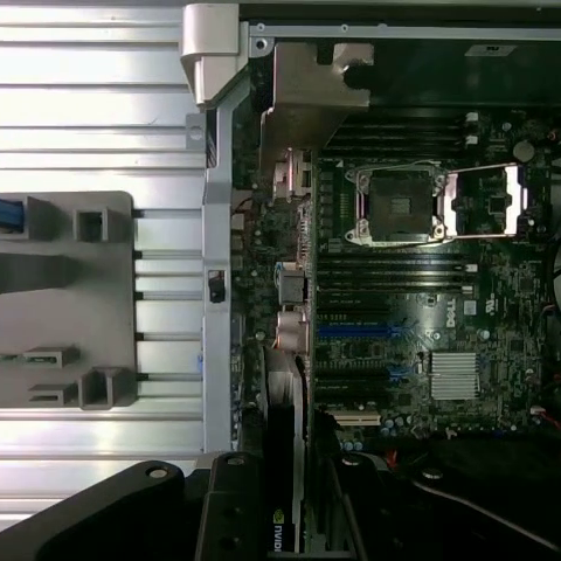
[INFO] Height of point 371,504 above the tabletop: 36 centimeters
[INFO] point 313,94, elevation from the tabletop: 33 centimeters
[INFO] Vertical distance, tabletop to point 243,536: 37 centimeters
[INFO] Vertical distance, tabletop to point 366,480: 35 centimeters
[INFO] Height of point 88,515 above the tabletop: 37 centimeters
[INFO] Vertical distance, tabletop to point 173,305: 0 centimeters
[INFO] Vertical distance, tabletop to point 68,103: 0 centimeters
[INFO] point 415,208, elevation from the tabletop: 2 centimeters
